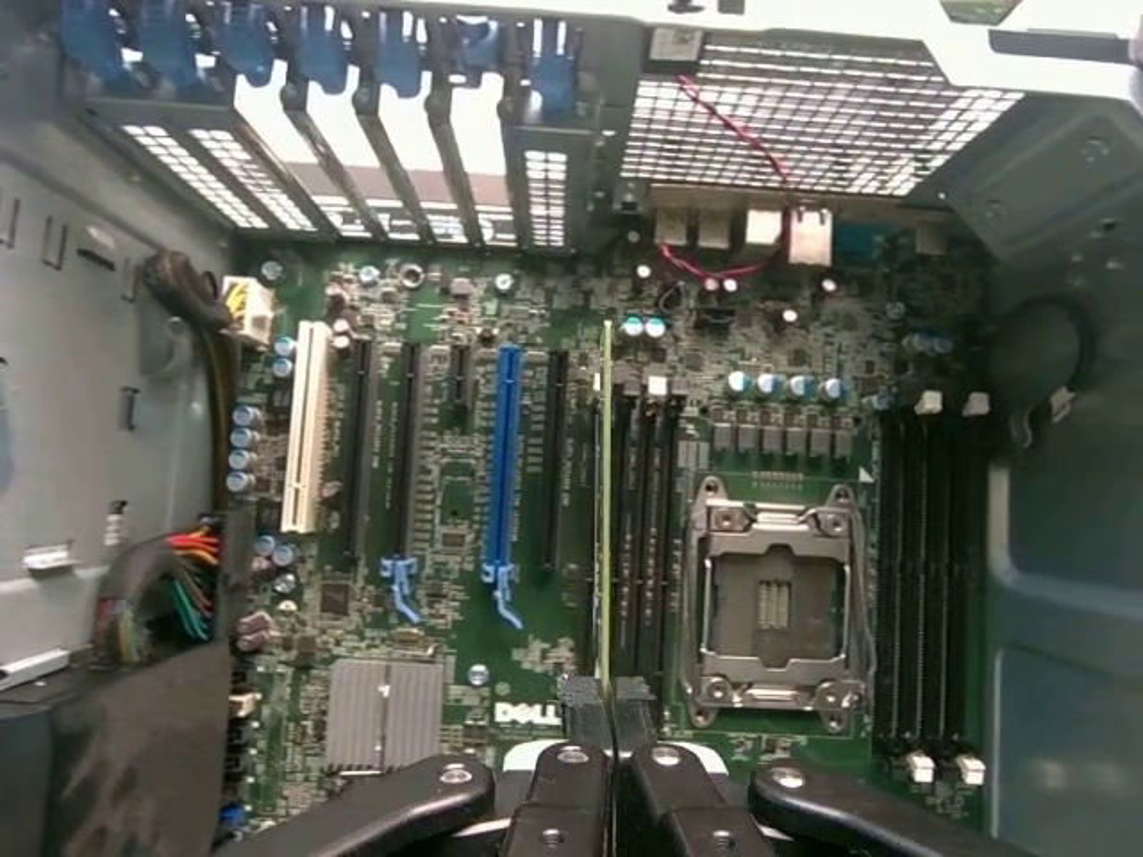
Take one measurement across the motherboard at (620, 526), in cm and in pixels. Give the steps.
Physical span ≈ 30.3 cm
Edges: (259, 530), (975, 523)
Apparent span = sqrt((975 - 259)^2 + (530 - 523)^2) = 716 px
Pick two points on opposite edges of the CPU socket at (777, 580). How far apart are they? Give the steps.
Physical span ≈ 8.3 cm
Edges: (771, 708), (782, 506)
Apparent span = sqrt((782 - 771)^2 + (708 - 506)^2) = 202 px
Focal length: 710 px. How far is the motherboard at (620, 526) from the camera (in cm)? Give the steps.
Depth = focal length * physical span / apparent span = 710 * 30.3 / 716 = 30.0 cm
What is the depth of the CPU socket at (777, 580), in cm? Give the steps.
Depth = focal length * physical span / apparent span = 710 * 8.3 / 202 = 29.2 cm
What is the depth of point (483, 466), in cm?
29.9
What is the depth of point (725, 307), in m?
0.299
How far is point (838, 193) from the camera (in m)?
0.274
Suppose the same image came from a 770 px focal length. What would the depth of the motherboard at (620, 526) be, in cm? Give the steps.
Depth = focal length * physical span / apparent span = 770 * 30.3 / 716 = 32.6 cm
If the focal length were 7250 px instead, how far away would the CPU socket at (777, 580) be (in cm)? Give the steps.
Depth = focal length * physical span / apparent span = 7250 * 8.3 / 202 = 297.9 cm
